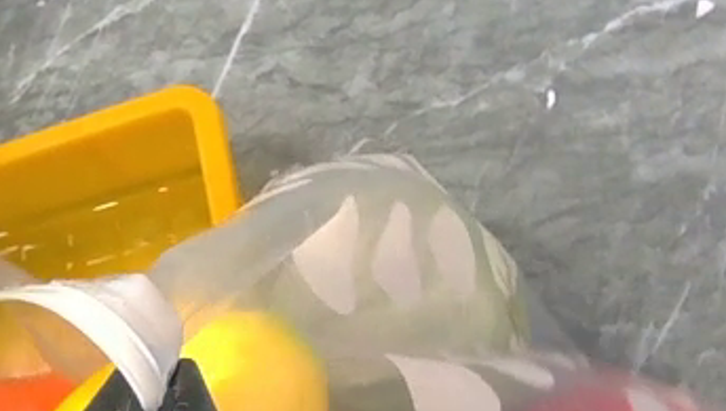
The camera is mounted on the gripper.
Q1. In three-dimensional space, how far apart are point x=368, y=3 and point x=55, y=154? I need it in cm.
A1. 17.1 centimeters

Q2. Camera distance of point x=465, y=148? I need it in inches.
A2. 17.1 inches

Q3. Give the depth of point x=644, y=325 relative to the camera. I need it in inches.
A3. 15.7 inches

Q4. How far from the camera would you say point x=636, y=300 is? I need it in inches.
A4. 15.8 inches

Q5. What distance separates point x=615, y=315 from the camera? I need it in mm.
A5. 402 millimeters

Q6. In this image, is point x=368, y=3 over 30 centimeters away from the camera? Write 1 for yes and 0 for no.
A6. 1

